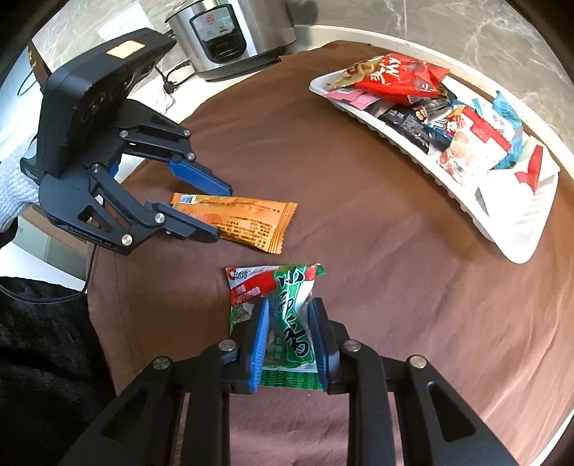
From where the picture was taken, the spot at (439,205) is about 13.8 centimeters away.
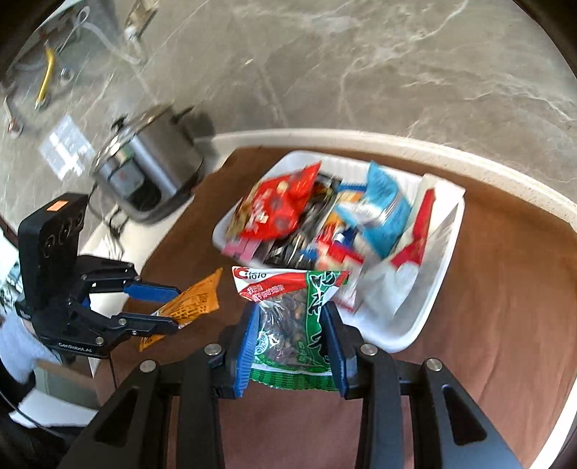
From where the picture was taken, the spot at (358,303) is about 19.5 centimeters away.
